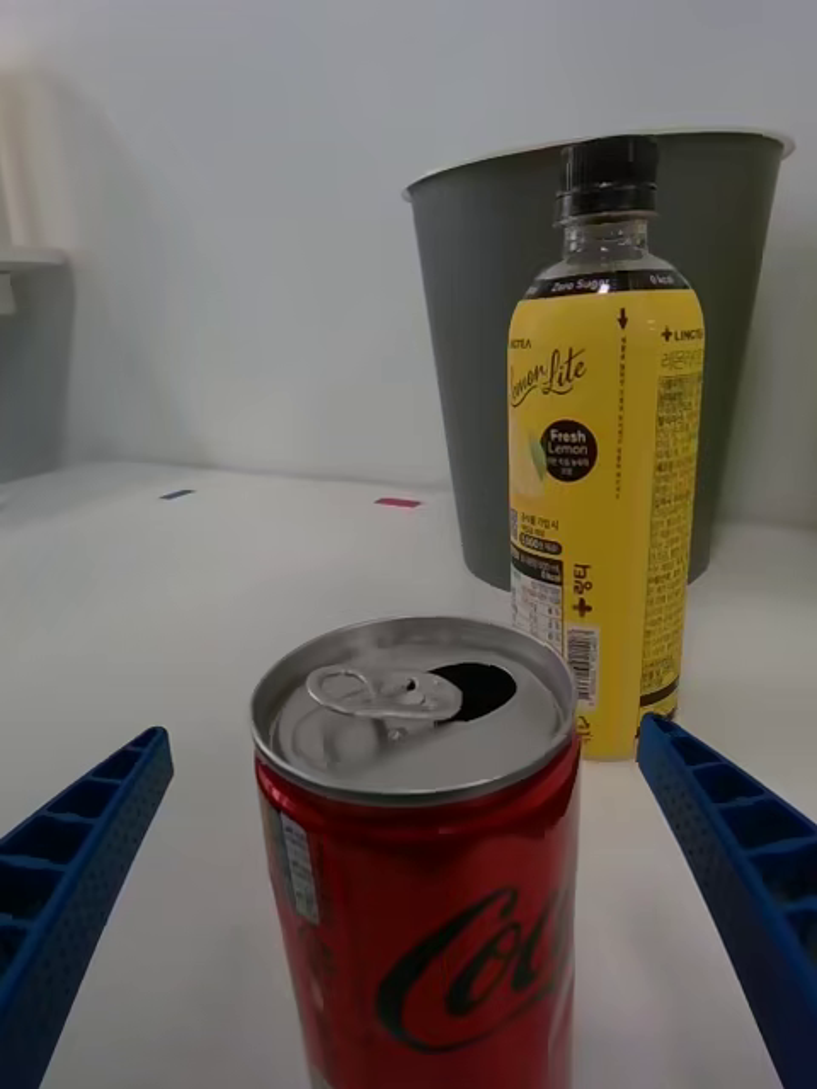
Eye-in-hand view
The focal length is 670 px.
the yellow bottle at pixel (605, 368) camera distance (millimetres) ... 199
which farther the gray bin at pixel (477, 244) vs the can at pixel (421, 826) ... gray bin
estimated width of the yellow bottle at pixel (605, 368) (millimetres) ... 61
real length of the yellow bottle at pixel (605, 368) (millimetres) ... 204
